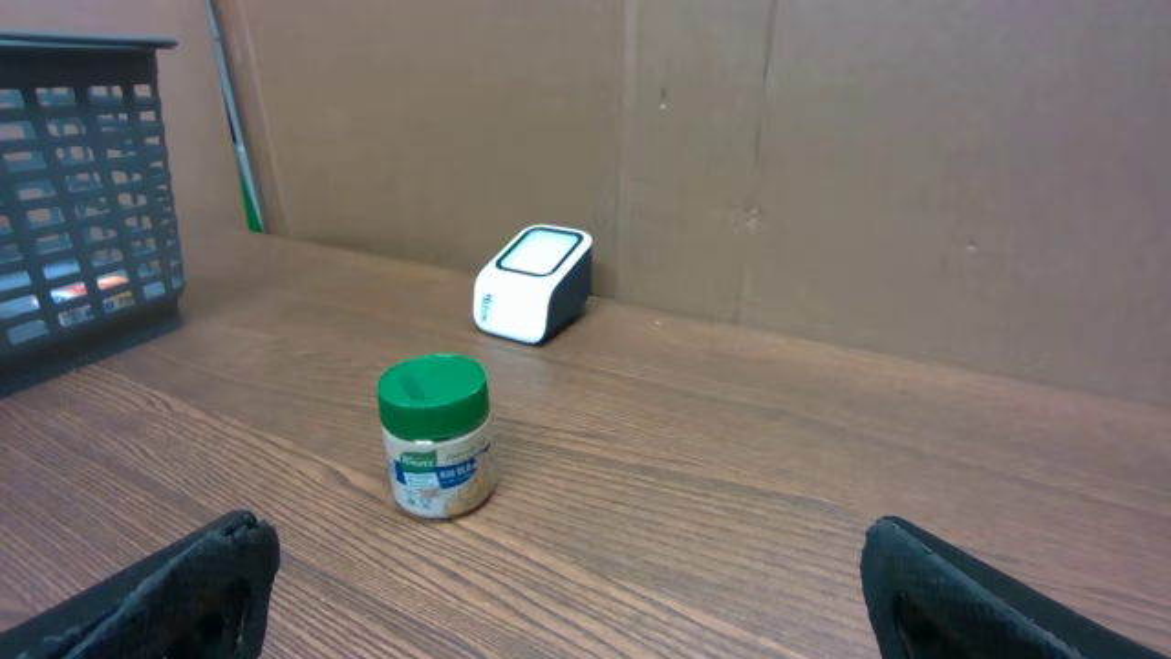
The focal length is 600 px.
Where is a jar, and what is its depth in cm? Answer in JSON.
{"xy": [432, 387], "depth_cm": 35.5}
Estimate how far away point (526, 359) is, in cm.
56.8
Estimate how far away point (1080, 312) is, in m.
0.498
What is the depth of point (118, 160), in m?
0.533
